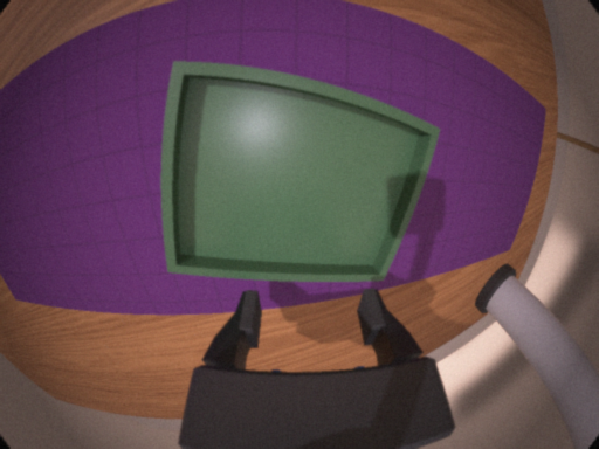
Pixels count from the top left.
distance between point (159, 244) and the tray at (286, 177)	9.0 centimetres
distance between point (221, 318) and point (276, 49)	18.6 centimetres
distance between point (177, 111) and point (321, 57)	7.6 centimetres
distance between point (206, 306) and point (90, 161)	13.0 centimetres
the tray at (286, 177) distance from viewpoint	12.0 centimetres
